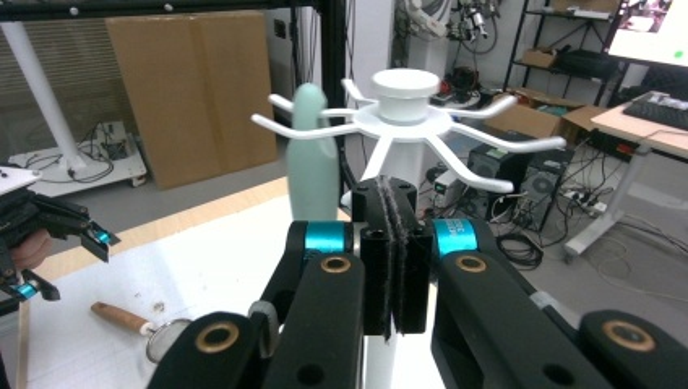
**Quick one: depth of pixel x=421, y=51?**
3.00 m

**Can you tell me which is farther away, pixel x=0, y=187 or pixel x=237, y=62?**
pixel x=237, y=62

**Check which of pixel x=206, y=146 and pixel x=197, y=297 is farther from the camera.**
pixel x=206, y=146

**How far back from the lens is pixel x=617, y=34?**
1.44 m

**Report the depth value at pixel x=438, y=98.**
2.92 m

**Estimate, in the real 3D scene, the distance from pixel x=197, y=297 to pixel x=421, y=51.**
2.93 m

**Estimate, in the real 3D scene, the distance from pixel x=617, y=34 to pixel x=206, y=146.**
2.04 m

